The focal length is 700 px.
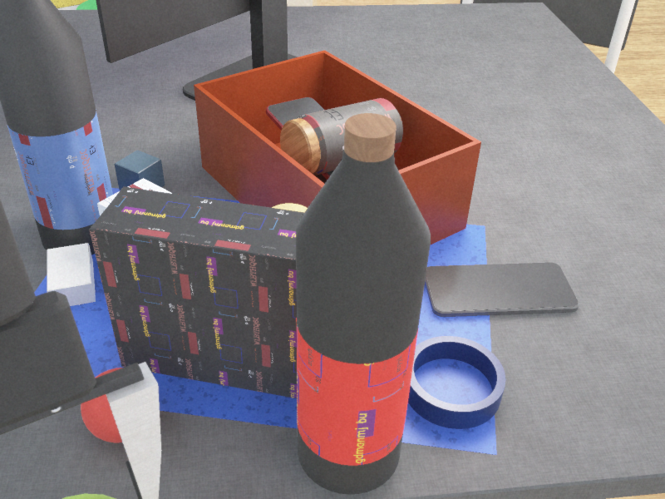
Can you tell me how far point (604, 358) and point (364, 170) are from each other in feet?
1.34

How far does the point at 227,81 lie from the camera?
893 mm

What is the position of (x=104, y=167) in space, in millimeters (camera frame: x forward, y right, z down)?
(768, -249, -89)

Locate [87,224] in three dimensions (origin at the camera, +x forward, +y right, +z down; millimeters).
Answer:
(774, -269, -27)

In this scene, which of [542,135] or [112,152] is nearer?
[112,152]

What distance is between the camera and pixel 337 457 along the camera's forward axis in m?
0.54

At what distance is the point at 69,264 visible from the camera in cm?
74.2

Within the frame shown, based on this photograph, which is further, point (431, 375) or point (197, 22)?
point (197, 22)

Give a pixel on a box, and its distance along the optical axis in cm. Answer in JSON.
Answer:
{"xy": [71, 273], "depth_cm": 73.2}

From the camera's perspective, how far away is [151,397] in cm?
36.0

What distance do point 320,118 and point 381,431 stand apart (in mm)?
384

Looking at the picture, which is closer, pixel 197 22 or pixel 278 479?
pixel 278 479

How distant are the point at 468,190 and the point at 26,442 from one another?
526 mm

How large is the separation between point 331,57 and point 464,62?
378 mm

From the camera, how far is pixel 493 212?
0.89 metres

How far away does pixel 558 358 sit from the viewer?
0.69 meters

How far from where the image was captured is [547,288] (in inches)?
29.99

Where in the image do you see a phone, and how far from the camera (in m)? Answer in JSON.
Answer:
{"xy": [499, 289], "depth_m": 0.757}

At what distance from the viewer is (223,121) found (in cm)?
84.1
